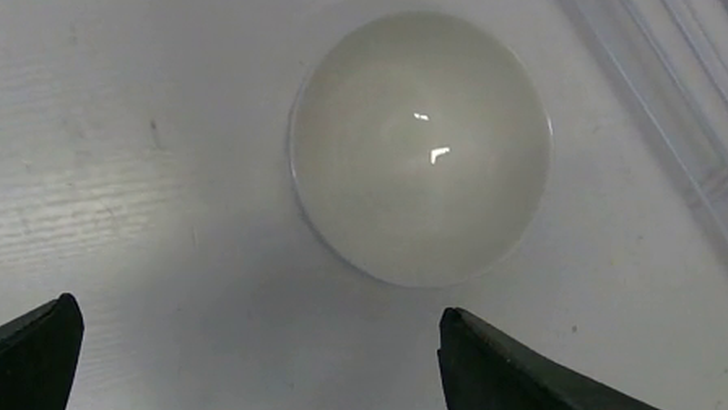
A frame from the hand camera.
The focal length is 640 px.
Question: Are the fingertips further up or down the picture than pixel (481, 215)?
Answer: down

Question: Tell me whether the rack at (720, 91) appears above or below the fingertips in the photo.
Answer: above

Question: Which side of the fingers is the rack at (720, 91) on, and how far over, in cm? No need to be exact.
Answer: 26 to the right

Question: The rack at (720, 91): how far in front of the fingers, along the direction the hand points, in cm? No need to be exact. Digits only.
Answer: 22

